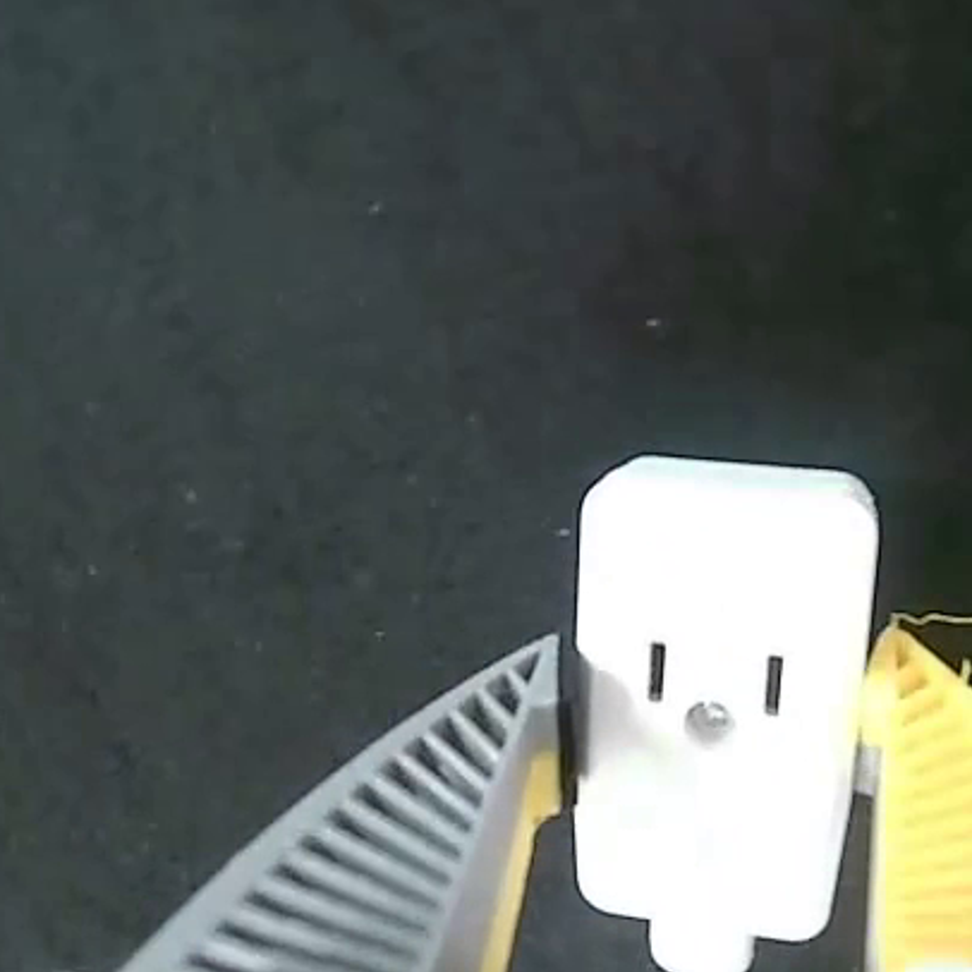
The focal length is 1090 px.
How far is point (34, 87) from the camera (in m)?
0.150
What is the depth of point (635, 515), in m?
0.114
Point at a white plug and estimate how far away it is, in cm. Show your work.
Position in the image: (729, 575)
Endpoints: (585, 711), (855, 732)
Size in the image = sqrt((855 - 585)**2 + (732 - 711)**2) = 271 px
Physical size ~ 2.9 cm
Depth = focal length * physical size / size in the image = 1090 * 2.9 / 271 = 11.7 cm
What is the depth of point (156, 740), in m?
0.165
